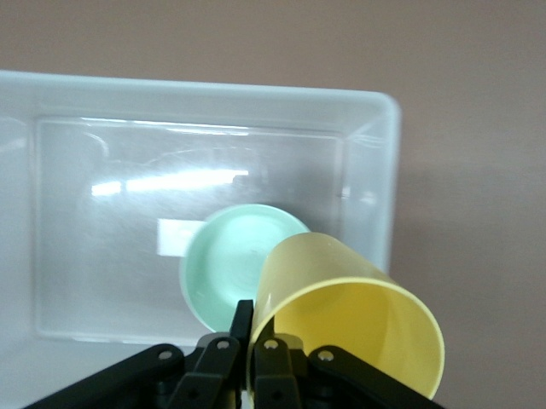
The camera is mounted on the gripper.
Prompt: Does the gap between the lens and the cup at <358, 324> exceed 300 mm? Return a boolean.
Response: false

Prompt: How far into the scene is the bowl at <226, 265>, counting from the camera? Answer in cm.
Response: 32.5 cm

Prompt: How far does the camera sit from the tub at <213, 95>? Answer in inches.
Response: 9.0 in

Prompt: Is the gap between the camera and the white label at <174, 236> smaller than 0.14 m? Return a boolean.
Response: false

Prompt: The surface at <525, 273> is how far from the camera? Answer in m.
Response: 0.333 m

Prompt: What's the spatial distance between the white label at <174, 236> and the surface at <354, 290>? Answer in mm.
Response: 195 mm

